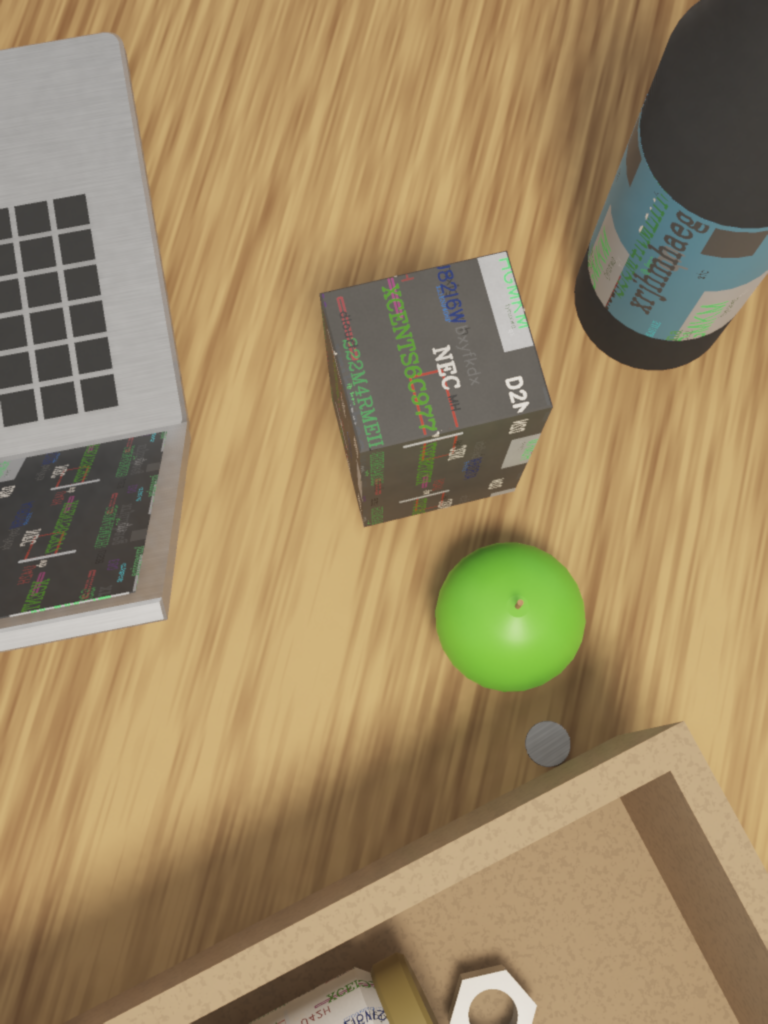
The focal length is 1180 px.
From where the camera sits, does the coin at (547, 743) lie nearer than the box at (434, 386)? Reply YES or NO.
NO
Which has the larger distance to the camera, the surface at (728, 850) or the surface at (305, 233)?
The surface at (305, 233)
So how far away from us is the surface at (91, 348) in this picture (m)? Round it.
0.56 m
